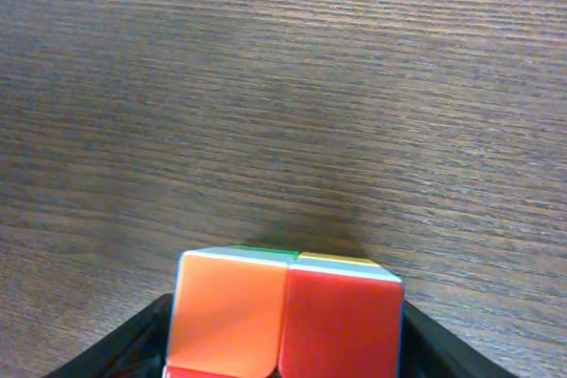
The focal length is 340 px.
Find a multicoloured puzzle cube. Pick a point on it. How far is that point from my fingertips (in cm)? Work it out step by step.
Where the fingertips would meet: pixel (282, 312), depth ≈ 9.5 cm
Multicoloured puzzle cube: pixel (290, 311), depth ≈ 7.2 cm
Forward = object depth - fingertip depth = 7.2 - 9.5 = -2.3 cm
Right of the fingertips ≈ 0.2 cm
Down from the fingertips ≈ -0.9 cm
Distance = √(forward² + right² + down²) = √((-2.3)² + 0.2² + (-0.9)²) = 2.5 cm
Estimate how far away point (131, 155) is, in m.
0.135
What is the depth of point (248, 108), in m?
0.132
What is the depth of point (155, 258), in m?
0.129
